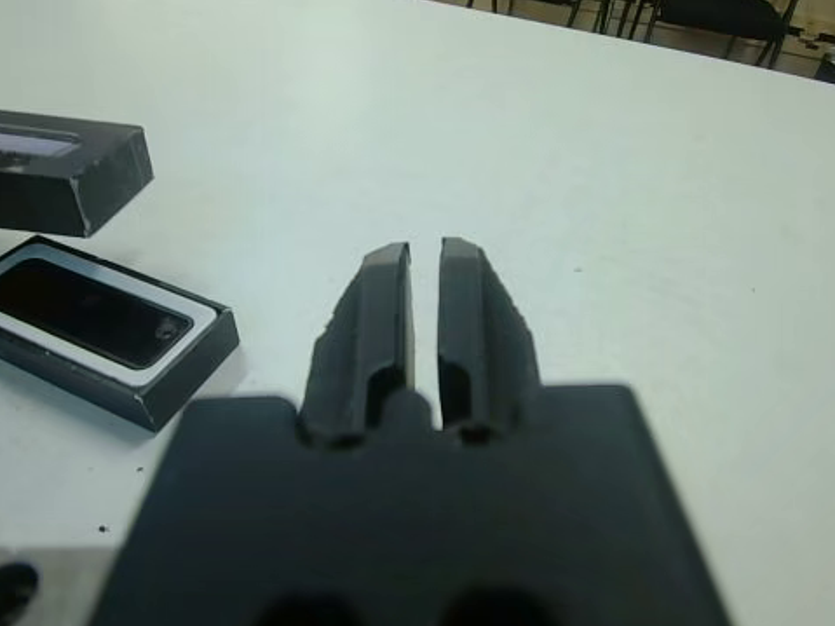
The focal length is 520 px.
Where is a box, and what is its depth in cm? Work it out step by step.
Pixel: (47, 306)
Opposite edges: (58, 385), (114, 263)
Apparent size = √((114 - 58)² + (385 - 263)²) = 134 px
Actual size ≈ 5.3 cm
Distance from the camera = focal length · actual size / apparent size = 520 · 5.3 / 134 = 20.6 cm
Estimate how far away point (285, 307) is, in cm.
23.9
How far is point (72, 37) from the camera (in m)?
0.488
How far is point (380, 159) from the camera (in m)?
0.350
